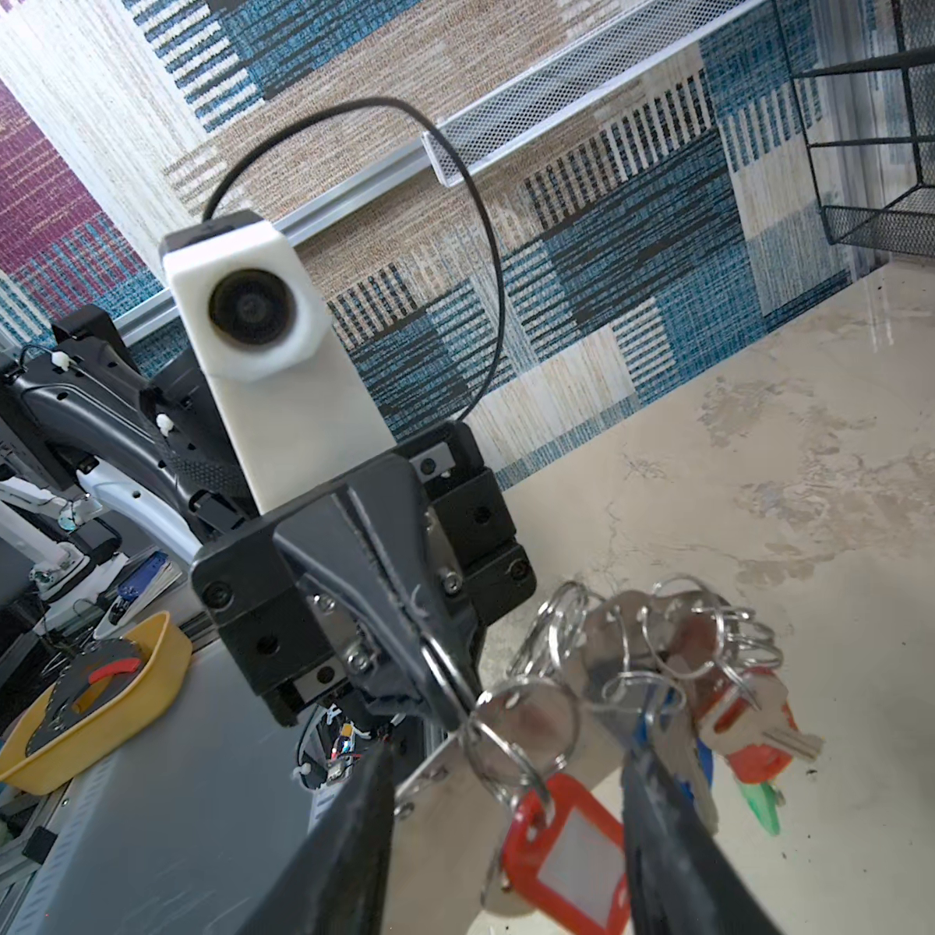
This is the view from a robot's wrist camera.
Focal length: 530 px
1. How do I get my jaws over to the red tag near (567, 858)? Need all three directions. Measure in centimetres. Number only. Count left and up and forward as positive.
-1.1, -1.1, -0.9
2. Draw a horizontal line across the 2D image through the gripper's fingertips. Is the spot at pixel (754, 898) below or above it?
below
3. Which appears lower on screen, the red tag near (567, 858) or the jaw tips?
the red tag near (567, 858)
